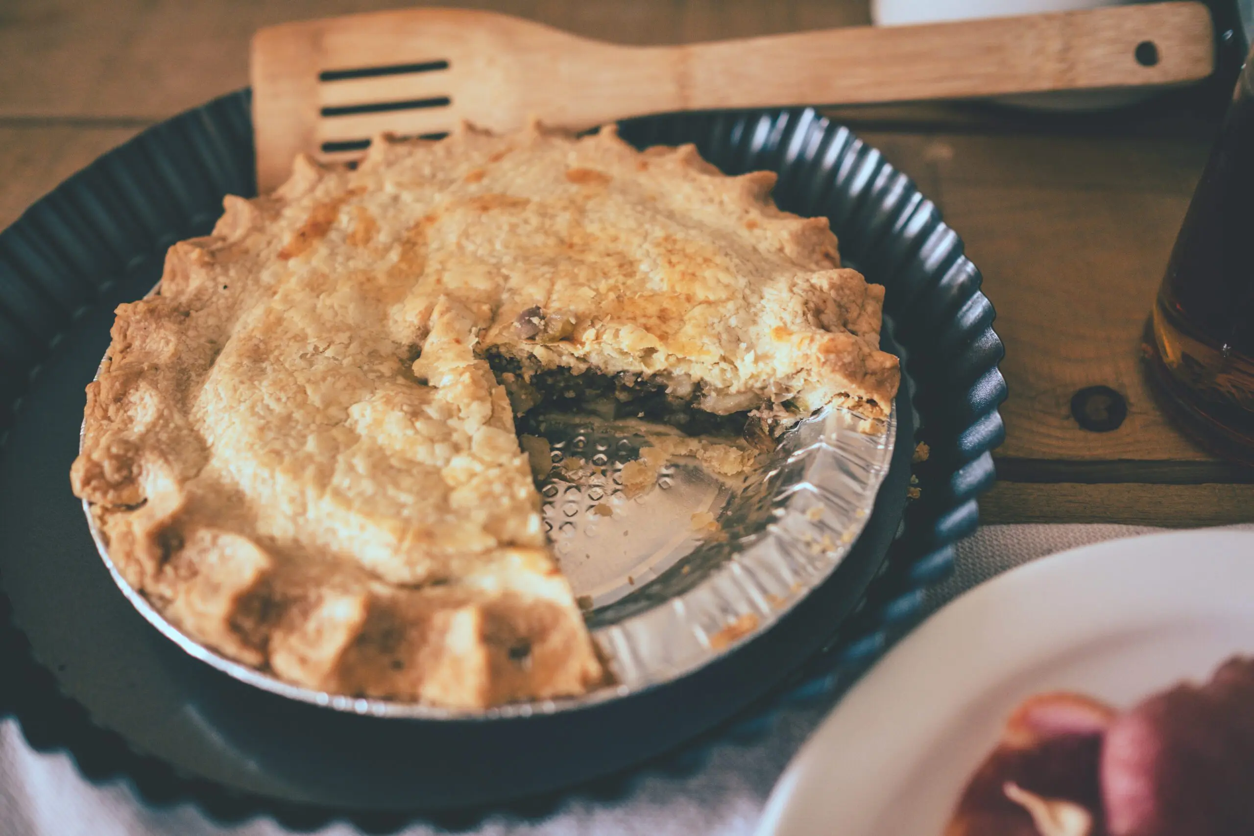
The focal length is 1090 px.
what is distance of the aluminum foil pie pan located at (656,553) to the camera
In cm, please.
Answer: Around 30.1 centimetres
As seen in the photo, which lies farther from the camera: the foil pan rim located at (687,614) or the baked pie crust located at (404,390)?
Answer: The baked pie crust
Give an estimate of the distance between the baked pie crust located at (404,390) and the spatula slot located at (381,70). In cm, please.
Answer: Around 15.8 centimetres
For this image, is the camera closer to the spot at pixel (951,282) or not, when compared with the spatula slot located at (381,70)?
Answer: Yep
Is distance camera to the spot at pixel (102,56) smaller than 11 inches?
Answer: Nope
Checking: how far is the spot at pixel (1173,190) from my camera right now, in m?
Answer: Around 0.388 metres
